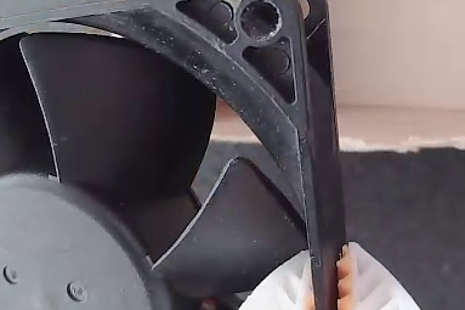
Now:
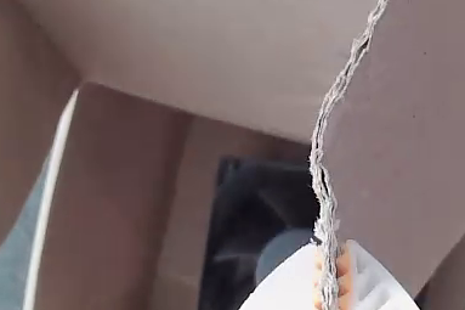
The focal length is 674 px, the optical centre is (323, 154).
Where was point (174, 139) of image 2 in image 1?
out of view
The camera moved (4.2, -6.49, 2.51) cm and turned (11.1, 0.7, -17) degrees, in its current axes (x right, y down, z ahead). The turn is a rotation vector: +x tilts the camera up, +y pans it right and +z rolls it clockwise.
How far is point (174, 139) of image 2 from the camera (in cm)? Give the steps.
Match in image 1: out of view, so can't triangulate
Estimated depth ≈ 32.4 cm
